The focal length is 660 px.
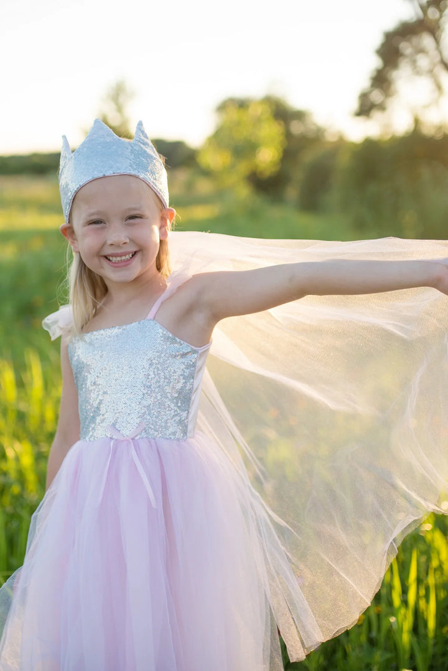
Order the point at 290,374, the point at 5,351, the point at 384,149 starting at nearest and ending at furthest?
1. the point at 290,374
2. the point at 5,351
3. the point at 384,149

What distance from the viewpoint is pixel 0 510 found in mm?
2896

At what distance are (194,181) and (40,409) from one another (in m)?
28.6

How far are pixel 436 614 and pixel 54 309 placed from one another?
684 cm

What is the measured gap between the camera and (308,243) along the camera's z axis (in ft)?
6.68

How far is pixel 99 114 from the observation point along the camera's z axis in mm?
21969

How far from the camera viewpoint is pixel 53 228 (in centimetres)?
1642

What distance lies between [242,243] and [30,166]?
36.4 m

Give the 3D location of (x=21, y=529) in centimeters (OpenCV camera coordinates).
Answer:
(-86, 82, 280)

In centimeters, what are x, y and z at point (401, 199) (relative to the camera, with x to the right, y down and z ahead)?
(354, -273, 1323)

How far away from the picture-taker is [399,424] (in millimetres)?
1996

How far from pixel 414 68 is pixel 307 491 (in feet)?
29.9

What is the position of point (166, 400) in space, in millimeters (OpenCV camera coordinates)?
(-155, 175, 1780)

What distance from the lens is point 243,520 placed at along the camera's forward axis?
73.4 inches

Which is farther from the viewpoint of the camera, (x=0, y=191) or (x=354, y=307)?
(x=0, y=191)

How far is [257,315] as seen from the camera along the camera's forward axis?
212 cm

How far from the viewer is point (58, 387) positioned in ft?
14.3

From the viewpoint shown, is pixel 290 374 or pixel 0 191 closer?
pixel 290 374

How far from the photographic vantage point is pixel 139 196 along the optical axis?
182 cm

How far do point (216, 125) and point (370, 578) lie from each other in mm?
32304

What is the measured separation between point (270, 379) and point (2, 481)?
69.2 inches

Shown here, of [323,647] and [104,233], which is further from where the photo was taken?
[323,647]

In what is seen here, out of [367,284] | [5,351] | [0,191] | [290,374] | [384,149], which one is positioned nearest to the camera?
[367,284]
